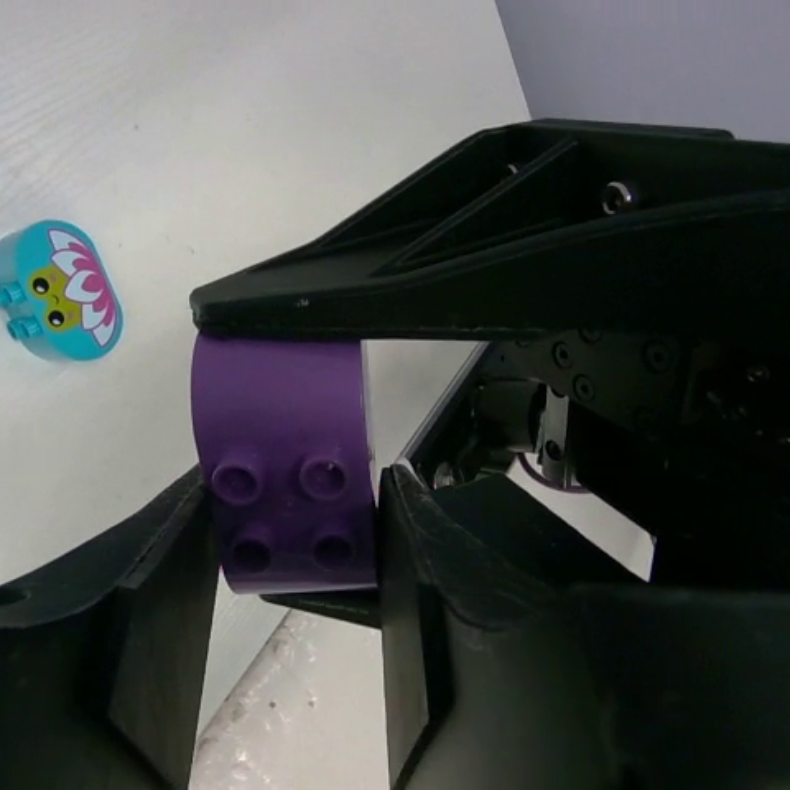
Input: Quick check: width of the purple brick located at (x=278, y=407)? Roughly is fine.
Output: Around 3 cm, I'd say.
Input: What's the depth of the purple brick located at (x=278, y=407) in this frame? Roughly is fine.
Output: Close to 12 cm.
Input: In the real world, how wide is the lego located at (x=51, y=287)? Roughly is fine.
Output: My estimate is 5 cm.
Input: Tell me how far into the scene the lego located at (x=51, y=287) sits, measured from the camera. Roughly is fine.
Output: 27 cm or so.
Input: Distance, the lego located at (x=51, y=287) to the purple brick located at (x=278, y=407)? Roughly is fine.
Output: roughly 19 cm
